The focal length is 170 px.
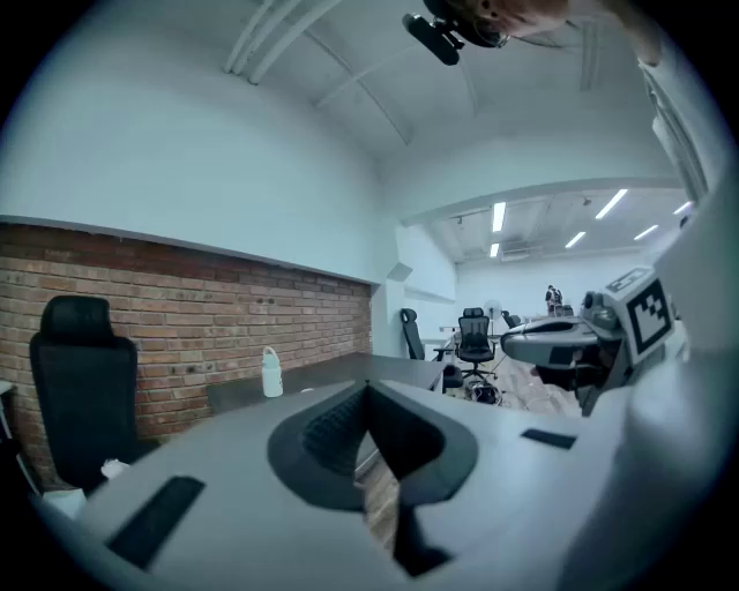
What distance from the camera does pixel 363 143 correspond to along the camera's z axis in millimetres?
1748

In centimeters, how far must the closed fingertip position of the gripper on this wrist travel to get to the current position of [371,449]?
46.2

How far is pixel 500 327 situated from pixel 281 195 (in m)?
5.89

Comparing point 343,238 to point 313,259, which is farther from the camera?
point 343,238

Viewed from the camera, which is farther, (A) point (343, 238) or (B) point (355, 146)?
(B) point (355, 146)

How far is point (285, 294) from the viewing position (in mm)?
1069

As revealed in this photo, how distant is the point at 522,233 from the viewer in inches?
152.99

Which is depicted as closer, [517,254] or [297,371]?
[297,371]

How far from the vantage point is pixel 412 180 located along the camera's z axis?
5.531ft

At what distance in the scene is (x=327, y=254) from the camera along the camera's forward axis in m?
1.22

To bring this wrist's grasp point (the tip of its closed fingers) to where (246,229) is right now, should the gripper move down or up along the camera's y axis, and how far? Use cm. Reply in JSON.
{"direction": "up", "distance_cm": 39.8}

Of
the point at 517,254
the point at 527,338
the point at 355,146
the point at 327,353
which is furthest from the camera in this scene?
the point at 517,254

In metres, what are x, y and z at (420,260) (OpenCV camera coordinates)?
(0.866, -0.589, 2.813)

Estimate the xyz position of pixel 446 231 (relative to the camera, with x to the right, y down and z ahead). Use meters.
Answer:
(1.903, -1.583, 3.948)

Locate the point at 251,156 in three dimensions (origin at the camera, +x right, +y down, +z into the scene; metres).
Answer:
(-0.698, -0.826, 0.748)

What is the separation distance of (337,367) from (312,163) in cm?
154.2

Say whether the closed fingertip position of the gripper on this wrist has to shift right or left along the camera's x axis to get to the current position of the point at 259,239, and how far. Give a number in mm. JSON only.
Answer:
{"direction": "left", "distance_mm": 595}

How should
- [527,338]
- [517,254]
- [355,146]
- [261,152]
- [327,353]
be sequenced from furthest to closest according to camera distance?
[517,254] → [355,146] → [327,353] → [261,152] → [527,338]

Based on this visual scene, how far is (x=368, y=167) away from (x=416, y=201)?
2.535 ft

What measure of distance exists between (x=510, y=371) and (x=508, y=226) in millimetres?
3577

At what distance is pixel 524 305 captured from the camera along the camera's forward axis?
4194 millimetres

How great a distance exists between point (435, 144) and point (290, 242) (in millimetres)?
1931

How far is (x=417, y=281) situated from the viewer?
8.369 feet

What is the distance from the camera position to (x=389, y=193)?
1.86 meters

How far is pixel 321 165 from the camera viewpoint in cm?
122.0

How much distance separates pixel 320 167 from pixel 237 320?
128.1cm

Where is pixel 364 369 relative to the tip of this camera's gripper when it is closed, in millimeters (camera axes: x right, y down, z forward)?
(-38, 418, 938)
